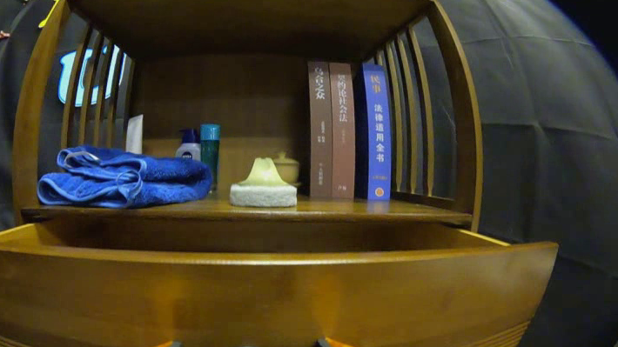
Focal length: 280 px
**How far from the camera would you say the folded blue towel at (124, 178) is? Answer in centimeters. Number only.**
25.1

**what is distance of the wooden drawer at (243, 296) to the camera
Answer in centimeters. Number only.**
12.1

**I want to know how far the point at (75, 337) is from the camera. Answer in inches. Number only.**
3.7

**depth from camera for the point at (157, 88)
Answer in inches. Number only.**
21.8

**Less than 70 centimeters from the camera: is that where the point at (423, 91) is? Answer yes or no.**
Yes.

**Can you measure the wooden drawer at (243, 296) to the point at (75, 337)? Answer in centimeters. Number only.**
11.0

